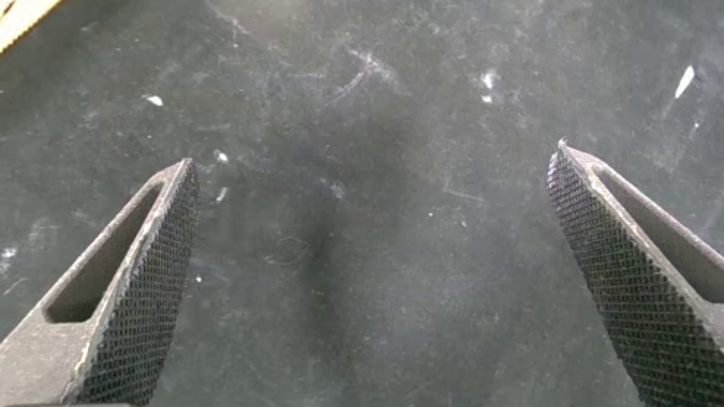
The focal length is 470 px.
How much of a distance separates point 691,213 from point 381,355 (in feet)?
0.537

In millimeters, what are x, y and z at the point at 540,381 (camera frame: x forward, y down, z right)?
(197, 72, 71)

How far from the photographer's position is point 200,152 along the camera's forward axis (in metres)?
0.194

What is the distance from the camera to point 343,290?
0.628ft

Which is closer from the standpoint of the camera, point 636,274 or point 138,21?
point 636,274

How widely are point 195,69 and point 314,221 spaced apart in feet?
0.280

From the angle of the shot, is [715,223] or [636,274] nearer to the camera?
[636,274]

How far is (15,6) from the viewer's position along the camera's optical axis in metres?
0.181

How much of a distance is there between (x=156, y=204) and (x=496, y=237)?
0.494ft

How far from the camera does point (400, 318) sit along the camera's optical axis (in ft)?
0.632

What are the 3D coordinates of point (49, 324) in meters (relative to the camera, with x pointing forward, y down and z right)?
(0.072, 0.019, -0.049)

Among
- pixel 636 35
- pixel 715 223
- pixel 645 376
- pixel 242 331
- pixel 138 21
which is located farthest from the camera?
pixel 636 35

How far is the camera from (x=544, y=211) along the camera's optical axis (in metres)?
0.216

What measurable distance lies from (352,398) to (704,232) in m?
0.181

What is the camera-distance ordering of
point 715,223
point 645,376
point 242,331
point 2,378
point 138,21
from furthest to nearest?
1. point 715,223
2. point 138,21
3. point 242,331
4. point 645,376
5. point 2,378

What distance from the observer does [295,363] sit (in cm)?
18.2

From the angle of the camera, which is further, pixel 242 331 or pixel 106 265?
pixel 242 331

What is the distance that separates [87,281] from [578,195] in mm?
102

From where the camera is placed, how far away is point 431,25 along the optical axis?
23.0 centimetres

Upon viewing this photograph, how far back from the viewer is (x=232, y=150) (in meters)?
0.196

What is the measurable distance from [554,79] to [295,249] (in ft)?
0.498

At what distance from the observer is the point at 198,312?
180 millimetres

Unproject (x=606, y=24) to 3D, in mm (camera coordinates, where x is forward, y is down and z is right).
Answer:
(251, -94, 128)
